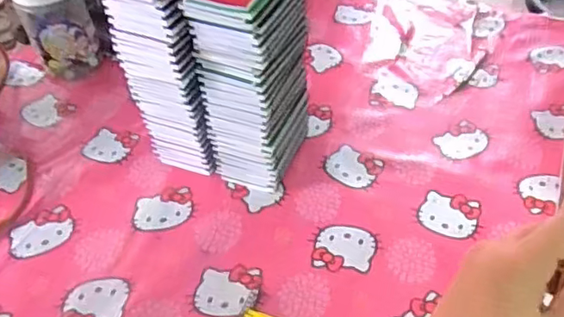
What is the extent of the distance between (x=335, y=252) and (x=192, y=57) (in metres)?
0.297

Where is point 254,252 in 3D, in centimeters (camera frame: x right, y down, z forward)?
(-3.4, 12.1, 72.9)

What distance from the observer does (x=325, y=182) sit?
0.799m

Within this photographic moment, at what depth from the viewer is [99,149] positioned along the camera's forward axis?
887 millimetres

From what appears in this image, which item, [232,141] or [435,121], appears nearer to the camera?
[232,141]

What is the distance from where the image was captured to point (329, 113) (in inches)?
35.45

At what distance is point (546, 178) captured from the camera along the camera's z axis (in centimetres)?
76.5

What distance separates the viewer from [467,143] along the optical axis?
82.4 cm

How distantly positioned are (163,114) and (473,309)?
57.9cm

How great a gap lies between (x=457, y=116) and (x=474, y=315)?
631mm

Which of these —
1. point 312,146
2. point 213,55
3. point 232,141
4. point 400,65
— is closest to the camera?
point 213,55

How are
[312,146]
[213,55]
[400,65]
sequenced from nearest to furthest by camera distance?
1. [213,55]
2. [312,146]
3. [400,65]

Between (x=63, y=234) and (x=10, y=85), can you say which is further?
(x=10, y=85)

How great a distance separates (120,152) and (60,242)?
169 millimetres

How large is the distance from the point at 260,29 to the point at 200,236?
0.285 metres

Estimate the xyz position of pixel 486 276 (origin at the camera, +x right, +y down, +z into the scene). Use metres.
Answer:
(0.106, 0.061, 0.284)

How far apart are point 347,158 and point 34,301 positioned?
44.5cm

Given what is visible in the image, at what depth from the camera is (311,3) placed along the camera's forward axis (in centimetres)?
111.3

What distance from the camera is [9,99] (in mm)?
1044

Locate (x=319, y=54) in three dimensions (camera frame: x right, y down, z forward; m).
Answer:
(0.067, -0.180, 0.999)

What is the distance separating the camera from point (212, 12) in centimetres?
62.8

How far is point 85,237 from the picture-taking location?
0.774 metres

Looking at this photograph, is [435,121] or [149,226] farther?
[435,121]
